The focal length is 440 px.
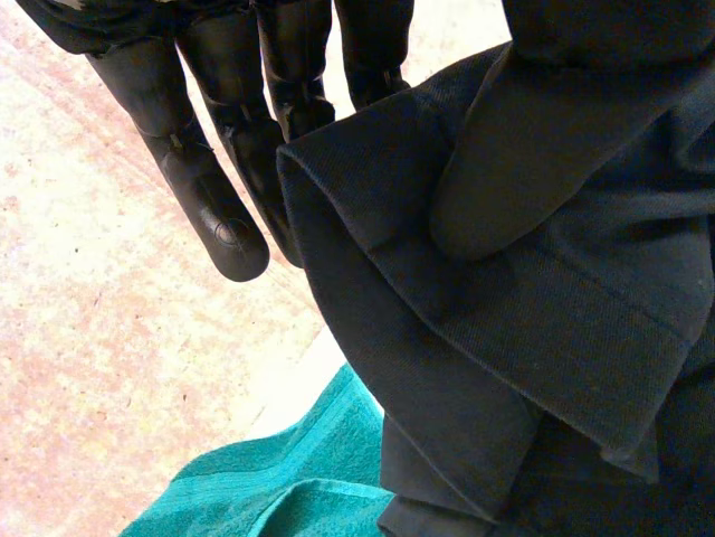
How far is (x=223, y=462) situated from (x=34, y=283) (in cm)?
32.3

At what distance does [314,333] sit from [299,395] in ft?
0.400

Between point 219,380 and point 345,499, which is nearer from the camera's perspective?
point 345,499

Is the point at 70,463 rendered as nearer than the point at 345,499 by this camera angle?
No

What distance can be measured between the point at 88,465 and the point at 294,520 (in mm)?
413

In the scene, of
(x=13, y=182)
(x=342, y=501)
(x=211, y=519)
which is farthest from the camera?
(x=13, y=182)

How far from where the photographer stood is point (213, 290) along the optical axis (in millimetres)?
597

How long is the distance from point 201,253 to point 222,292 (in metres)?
0.060

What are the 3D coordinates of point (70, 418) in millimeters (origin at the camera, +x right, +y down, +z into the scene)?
(-350, 178, 529)

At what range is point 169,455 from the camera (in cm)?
56.8

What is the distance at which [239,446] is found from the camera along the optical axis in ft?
1.477

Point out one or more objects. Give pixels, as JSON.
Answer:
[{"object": "garment", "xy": [535, 336]}]

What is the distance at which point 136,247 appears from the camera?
1.849 feet

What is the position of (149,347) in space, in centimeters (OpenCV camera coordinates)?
(-27.0, 9.7, 56.4)

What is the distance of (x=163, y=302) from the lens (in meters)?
0.573

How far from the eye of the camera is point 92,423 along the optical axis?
0.536 m

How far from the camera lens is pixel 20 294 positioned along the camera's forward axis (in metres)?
0.514

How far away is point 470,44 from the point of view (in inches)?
30.54
